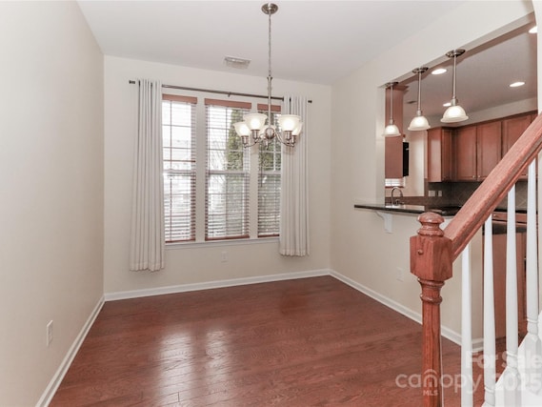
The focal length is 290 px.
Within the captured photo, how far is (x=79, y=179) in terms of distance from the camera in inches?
94.9

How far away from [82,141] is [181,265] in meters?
1.85

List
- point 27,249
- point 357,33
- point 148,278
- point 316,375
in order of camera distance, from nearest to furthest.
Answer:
1. point 27,249
2. point 316,375
3. point 357,33
4. point 148,278

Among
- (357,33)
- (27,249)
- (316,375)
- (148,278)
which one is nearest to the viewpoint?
(27,249)

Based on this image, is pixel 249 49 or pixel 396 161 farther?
pixel 396 161

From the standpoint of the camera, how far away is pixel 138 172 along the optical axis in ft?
10.8

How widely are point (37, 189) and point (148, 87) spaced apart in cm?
210

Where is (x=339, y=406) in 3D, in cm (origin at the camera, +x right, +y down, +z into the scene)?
(41, 122, 177)

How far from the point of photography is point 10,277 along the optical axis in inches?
54.1

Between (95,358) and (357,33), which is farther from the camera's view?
(357,33)

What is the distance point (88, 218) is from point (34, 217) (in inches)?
43.3

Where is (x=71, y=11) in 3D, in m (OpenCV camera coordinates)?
(-1.56, -1.50, 2.21)

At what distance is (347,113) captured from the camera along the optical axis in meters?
4.00

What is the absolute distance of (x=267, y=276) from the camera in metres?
4.09

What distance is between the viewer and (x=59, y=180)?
6.47 ft

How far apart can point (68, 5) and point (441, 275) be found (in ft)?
9.60

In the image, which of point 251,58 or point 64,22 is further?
point 251,58

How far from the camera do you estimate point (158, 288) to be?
3559 mm

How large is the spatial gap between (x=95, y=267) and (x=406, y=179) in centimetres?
607

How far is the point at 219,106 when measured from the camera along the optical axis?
3762 millimetres

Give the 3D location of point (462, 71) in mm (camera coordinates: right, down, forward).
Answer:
(2456, -1691, 3855)

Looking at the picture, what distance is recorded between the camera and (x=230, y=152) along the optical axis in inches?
151

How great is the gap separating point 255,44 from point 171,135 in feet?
4.72
